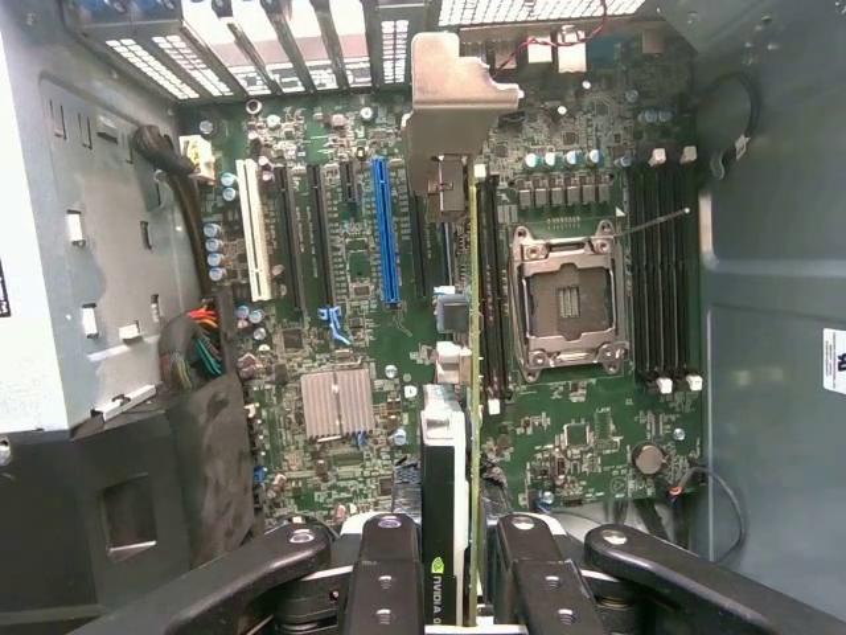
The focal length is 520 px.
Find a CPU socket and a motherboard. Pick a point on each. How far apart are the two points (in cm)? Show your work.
CPU socket: pixel (569, 283), depth ≈ 34.0 cm
Motherboard: pixel (350, 287), depth ≈ 33.6 cm
Offset in the image plane ≈ 14.2 cm
Depth offset = 34.0 - 33.6 = 0.4 cm
Straight-line distance = √(offset in the image plane² + depth offset²) = √(14.2² + 0.4²) = 14.2 cm
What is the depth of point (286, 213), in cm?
32.6
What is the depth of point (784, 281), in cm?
27.3
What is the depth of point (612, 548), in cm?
9.5
